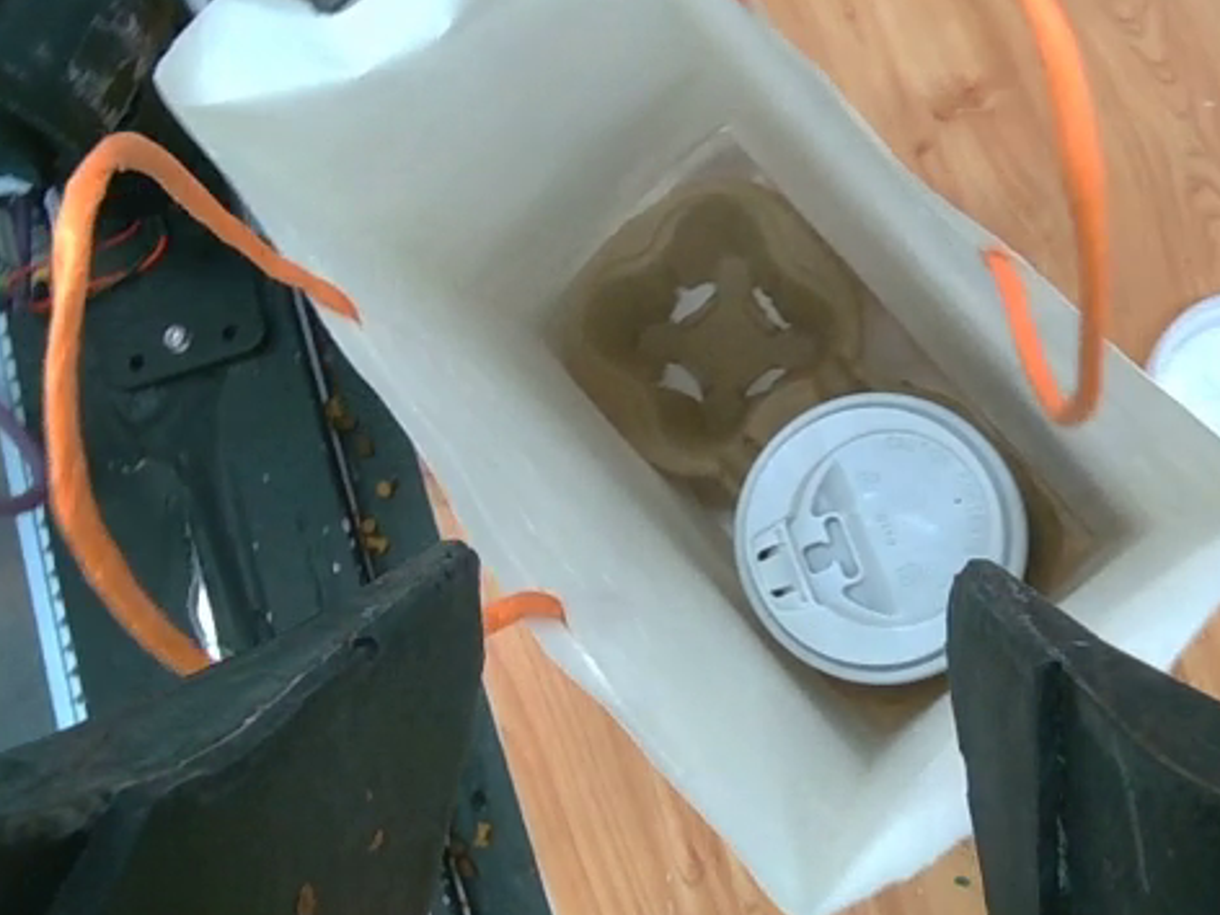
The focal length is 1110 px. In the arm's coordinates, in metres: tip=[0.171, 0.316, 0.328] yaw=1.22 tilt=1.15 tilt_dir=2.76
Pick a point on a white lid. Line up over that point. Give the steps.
White lid: pixel (877, 500)
Where the gripper would land: (709, 690)
Error right in the image ≈ 0.052 m
Error up in the image ≈ 0.052 m
Image right, in the arm's axes = (cos(yaw), sin(yaw)) = (cos(1.22), sin(1.22)) = (0.344, 0.939)
Image up, in the arm's axes = (-sin(yaw), cos(yaw)) = (-0.939, 0.344)
Move = error right · image right + error up · image up = 0.052 · (0.344, 0.939) + 0.052 · (-0.939, 0.344) = (-0.031, 0.067) m
Target = tip + move = (0.171, 0.316) + (-0.031, 0.067) = (0.140, 0.383) m
Length of the move = √((-0.031)² + 0.067²) = 0.074 m
Lined up before moving (within 0.02 m)? 0.074 ≥ 0.02, so no
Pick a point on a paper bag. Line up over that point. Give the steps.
Paper bag: pixel (443, 130)
Where the gripper would land: (709, 690)
Error right in the image ≈ -0.071 m
Error up in the image ≈ 0.133 m
Image right, in the arm's axes = (cos(yaw), sin(yaw)) = (cos(1.22), sin(1.22)) = (0.344, 0.939)
Image up, in the arm's axes = (-sin(yaw), cos(yaw)) = (-0.939, 0.344)
Move = error right · image right + error up · image up = -0.071 · (0.344, 0.939) + 0.133 · (-0.939, 0.344) = (-0.149, -0.021) m
Target = tip + move = (0.171, 0.316) + (-0.149, -0.021) = (0.022, 0.295) m
Length of the move = √((-0.149)² + (-0.021)²) = 0.150 m
Lined up before moving (within 0.02 m)? 0.150 ≥ 0.02, so no
